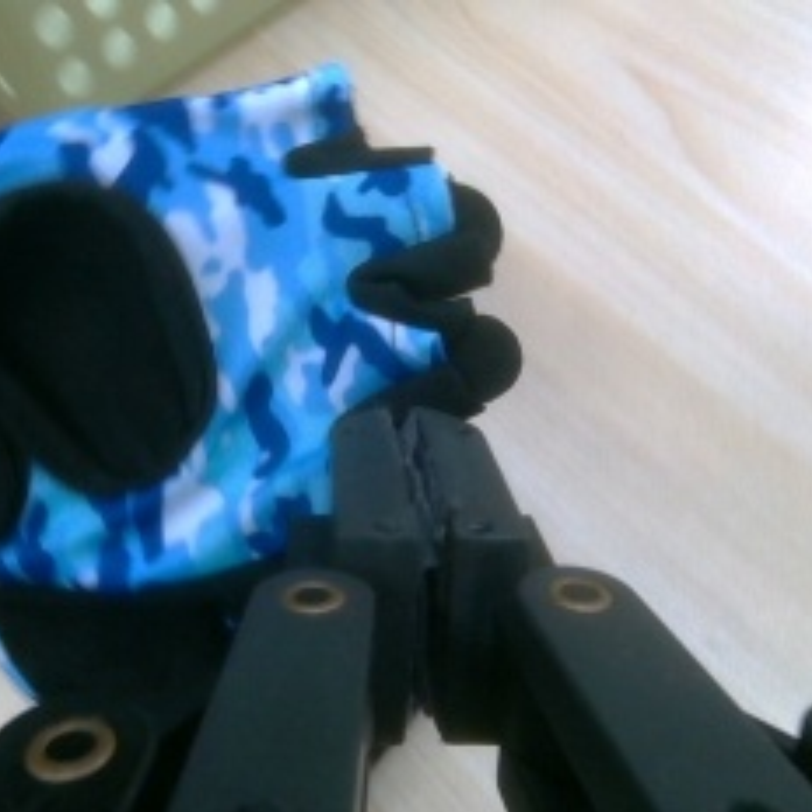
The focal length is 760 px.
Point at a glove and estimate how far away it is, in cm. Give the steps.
Position in the image: (162, 278)
Endpoints: (100, 111), (254, 565)
Apparent size = √((254 - 100)² + (565 - 111)²) = 479 px
True size ≈ 7.7 cm
Depth = focal length · true size / apparent size = 760 · 7.7 / 479 = 12.2 cm
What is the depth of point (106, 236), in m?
0.121
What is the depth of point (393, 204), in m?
0.129
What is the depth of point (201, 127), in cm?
12.9
